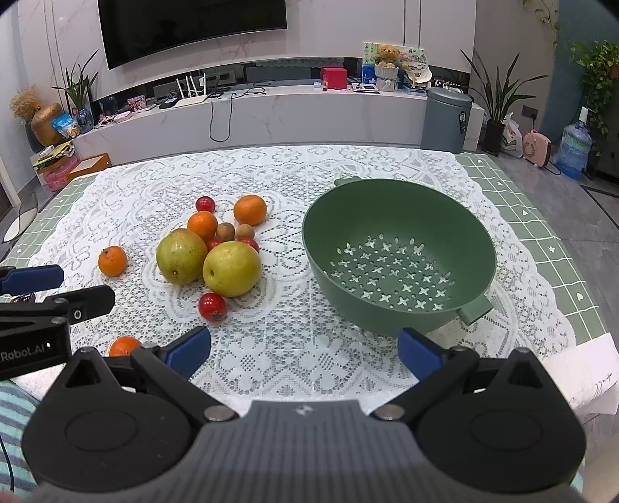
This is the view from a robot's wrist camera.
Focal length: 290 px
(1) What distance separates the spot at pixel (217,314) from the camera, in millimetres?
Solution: The camera sees the spot at pixel (217,314) at a depth of 287 mm.
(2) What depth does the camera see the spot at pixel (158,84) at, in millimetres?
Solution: The range from the camera to the spot at pixel (158,84) is 1525 mm.
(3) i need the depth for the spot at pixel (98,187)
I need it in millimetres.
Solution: The spot at pixel (98,187) is at a depth of 564 mm.
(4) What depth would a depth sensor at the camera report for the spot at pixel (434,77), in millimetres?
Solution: In this image, the depth of the spot at pixel (434,77) is roughly 1460 mm.
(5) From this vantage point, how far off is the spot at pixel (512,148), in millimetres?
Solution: Seen from the camera, the spot at pixel (512,148) lies at a depth of 1516 mm.
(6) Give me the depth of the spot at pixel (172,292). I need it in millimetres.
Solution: In this image, the depth of the spot at pixel (172,292) is roughly 331 mm.
